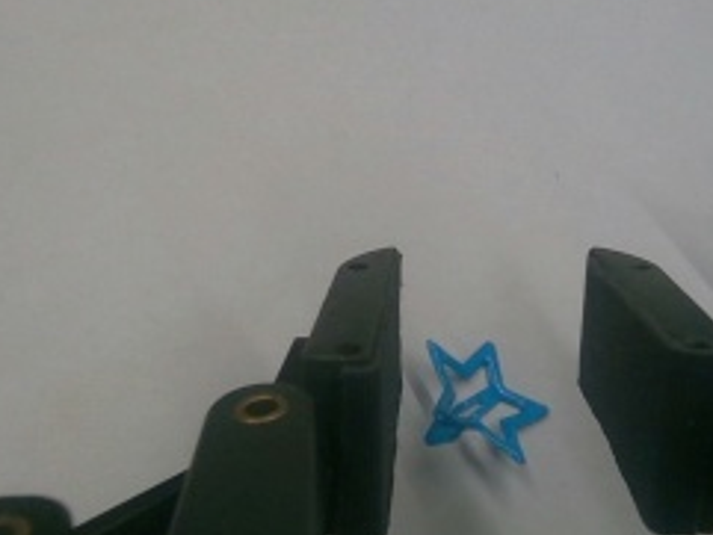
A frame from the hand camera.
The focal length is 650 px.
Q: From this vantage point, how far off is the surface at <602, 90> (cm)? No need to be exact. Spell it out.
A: Twenty-one centimetres
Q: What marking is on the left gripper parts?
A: There is a brass-coloured ring around a hole on the dark part at the left.
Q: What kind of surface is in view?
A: A plain, pale grey-white surface
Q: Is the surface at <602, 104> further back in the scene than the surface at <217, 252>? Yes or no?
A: Yes
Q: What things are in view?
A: A blue star-shaped clip and dark gripper jaws
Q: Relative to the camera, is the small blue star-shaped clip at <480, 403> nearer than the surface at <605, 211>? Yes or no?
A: Yes
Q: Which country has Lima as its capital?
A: Peru
